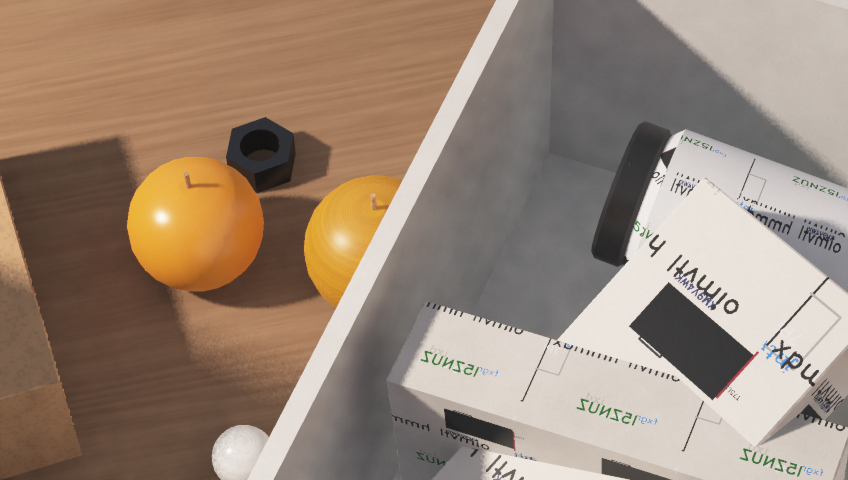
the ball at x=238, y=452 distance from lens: 102.7 centimeters
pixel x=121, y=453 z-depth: 106.2 centimeters
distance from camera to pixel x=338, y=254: 105.7 centimeters
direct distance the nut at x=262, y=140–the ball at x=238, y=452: 19.9 centimeters
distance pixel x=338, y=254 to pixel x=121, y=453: 14.0 centimeters
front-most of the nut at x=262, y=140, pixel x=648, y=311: pixel x=648, y=311
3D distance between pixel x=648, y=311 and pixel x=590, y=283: 19.8 centimeters
